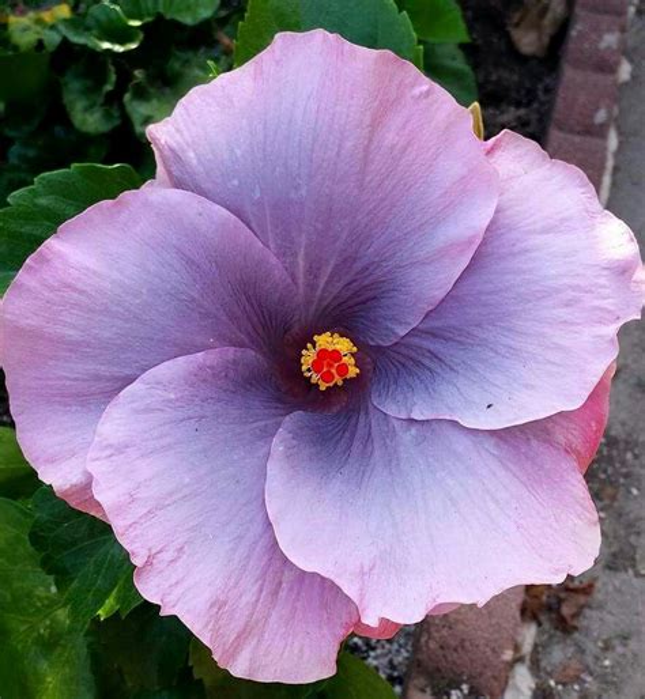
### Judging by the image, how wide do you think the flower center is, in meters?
0.015 m.

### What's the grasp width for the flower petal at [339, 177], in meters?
0.075 m.

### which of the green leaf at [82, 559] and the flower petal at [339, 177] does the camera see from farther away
The green leaf.

